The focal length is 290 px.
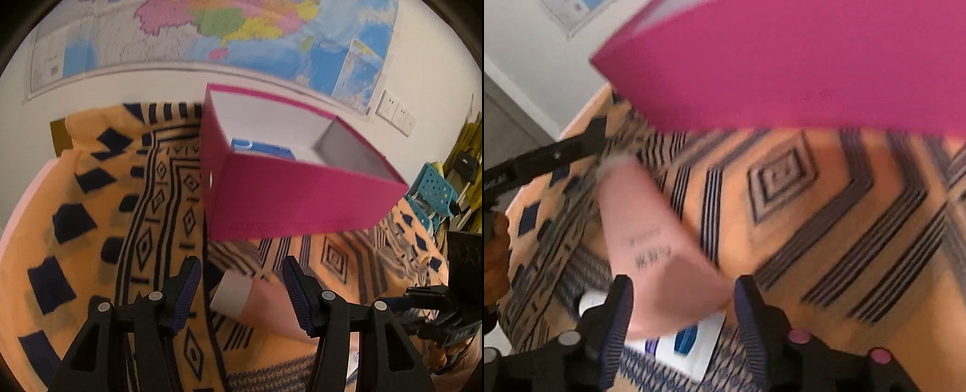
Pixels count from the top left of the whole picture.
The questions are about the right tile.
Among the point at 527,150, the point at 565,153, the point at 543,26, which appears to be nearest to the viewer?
the point at 565,153

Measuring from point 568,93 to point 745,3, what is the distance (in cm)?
100.4

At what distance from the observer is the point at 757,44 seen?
0.468 ft

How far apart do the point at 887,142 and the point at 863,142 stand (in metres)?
0.016

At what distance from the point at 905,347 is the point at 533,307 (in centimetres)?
28.8

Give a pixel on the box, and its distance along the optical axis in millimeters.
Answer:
[825,53], 129 millimeters

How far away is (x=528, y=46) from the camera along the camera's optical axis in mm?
712

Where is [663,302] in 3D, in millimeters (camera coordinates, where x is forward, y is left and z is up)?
(132, 29, -52)

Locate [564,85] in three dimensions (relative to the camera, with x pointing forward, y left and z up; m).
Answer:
(0.857, 0.557, 0.406)

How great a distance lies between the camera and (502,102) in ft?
3.334

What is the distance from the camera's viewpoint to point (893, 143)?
0.487 feet

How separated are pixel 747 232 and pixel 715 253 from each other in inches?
0.87

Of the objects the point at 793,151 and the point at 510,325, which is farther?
the point at 510,325

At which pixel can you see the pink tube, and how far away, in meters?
(647, 245), 0.150 meters

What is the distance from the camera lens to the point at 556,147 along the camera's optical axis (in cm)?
16.5

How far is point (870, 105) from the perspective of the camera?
145 millimetres

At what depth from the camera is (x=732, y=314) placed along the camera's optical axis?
0.135m

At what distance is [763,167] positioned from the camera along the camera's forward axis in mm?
187

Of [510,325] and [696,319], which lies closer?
[696,319]
